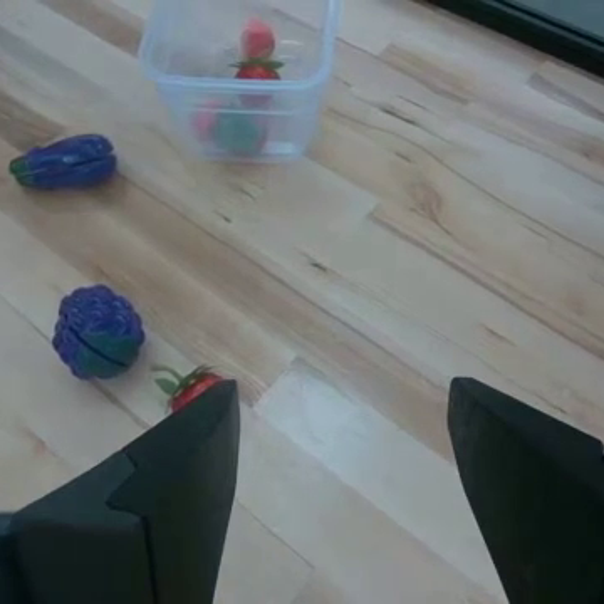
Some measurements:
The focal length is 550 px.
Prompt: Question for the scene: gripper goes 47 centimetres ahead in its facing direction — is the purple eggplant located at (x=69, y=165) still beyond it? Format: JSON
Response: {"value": false}

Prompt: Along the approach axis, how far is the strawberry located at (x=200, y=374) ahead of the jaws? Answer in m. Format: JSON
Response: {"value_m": 0.174}

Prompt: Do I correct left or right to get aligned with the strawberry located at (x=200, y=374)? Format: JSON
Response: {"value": "left"}

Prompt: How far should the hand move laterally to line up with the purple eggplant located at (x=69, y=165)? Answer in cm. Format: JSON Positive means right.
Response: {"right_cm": -16.9}

